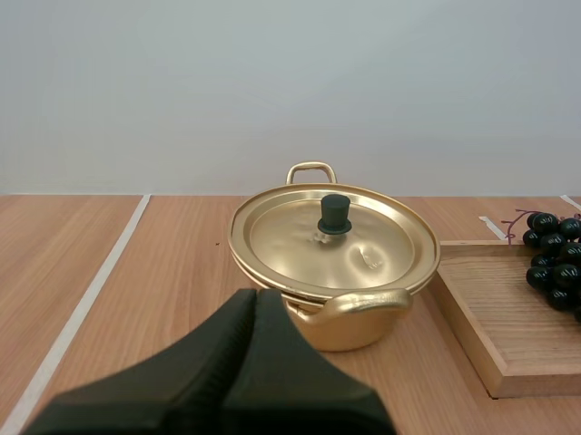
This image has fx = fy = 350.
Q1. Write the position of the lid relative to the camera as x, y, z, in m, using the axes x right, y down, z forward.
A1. (0.014, 0.018, 0.270)

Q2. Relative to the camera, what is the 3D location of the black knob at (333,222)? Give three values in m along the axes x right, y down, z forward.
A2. (0.029, 0.005, 0.277)

